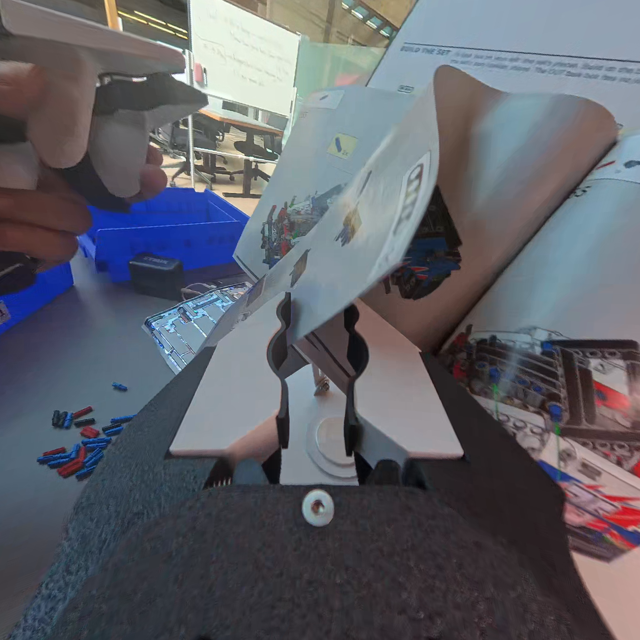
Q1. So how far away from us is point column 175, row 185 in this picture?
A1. Roughly 115.9 inches.

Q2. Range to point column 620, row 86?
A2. Roughly 5.7 inches.

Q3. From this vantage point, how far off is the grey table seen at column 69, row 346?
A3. Roughly 14.0 inches.

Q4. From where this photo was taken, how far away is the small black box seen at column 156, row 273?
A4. Roughly 17.5 inches.

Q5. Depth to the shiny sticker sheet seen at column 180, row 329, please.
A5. Roughly 15.9 inches.

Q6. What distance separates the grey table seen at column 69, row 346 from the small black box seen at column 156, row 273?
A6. Roughly 6.1 inches.

